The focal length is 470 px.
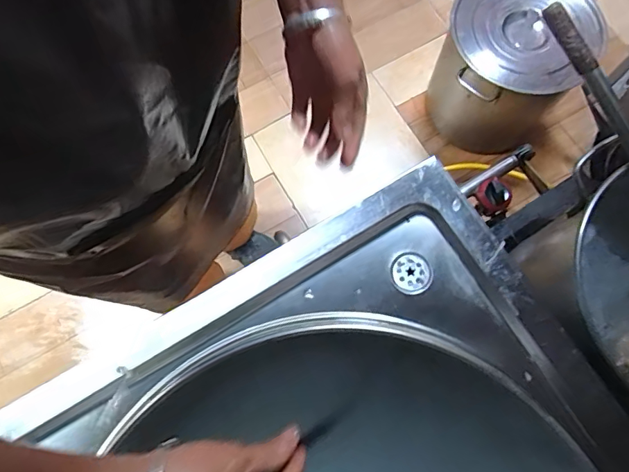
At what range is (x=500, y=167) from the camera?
1.14 meters

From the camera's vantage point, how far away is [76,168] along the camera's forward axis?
0.847ft

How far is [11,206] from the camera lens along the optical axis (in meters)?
0.26

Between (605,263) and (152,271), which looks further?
(152,271)

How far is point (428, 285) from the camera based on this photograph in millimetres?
508

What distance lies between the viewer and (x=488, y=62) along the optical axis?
46.56 inches

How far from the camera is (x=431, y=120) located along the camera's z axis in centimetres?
152.0

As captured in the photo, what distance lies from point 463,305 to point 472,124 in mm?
1084

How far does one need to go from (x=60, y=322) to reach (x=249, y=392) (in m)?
1.13

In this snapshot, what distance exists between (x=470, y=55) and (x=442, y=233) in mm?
838

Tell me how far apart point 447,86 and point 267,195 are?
674mm

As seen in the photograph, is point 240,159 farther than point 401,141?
No

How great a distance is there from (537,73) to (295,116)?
3.030ft

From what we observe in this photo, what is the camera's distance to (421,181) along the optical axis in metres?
0.53

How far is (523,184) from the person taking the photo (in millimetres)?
1310

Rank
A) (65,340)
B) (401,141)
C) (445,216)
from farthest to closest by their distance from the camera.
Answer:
(401,141) > (65,340) > (445,216)

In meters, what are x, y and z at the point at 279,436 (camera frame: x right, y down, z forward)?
(-0.029, 0.163, 0.385)

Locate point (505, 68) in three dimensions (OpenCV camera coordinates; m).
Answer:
(0.479, -0.422, 1.180)

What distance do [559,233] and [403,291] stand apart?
65.7cm

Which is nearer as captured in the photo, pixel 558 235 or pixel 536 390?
pixel 536 390

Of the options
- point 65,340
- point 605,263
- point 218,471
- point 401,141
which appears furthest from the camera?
point 401,141

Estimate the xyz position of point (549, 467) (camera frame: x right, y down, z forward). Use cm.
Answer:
(21.9, 21.6, 44.1)

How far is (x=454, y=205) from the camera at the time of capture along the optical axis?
0.52 metres
